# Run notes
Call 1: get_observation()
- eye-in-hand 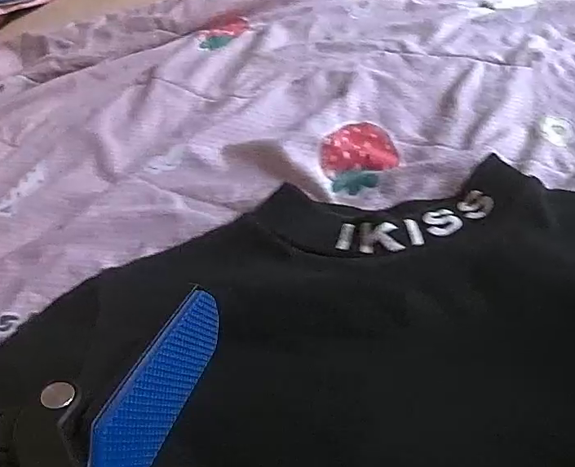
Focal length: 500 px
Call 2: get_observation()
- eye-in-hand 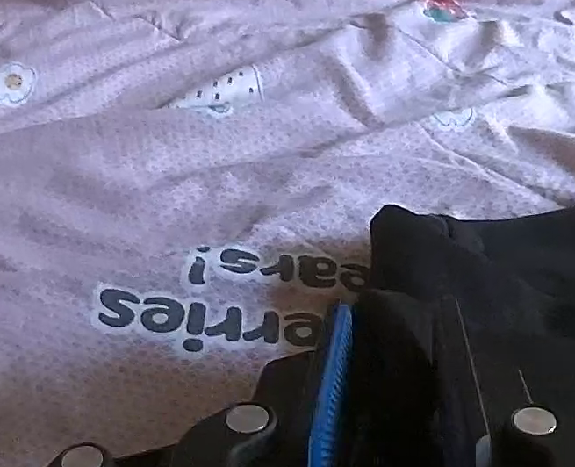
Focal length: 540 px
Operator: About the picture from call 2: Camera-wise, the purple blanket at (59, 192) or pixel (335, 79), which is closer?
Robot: the purple blanket at (59, 192)
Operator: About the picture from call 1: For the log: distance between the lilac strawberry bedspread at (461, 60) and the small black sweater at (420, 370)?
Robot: 29.0 cm
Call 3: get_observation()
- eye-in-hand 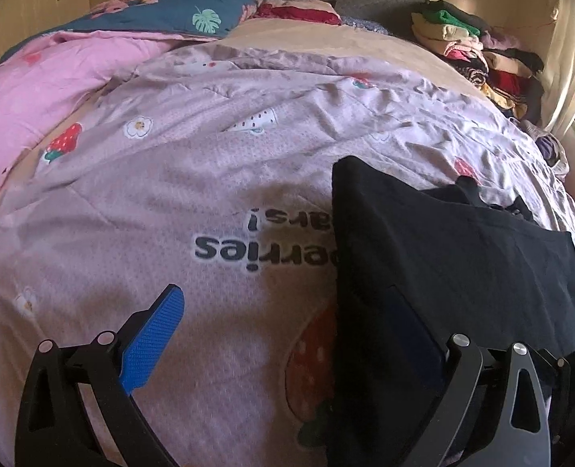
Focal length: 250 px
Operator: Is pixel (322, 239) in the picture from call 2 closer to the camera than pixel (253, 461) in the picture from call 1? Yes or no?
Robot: no
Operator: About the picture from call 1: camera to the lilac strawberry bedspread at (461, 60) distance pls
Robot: 39.7 cm
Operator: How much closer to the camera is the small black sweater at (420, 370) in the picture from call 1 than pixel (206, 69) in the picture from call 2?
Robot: 11.7 cm
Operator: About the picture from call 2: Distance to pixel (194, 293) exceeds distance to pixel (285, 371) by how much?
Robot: 12.7 cm
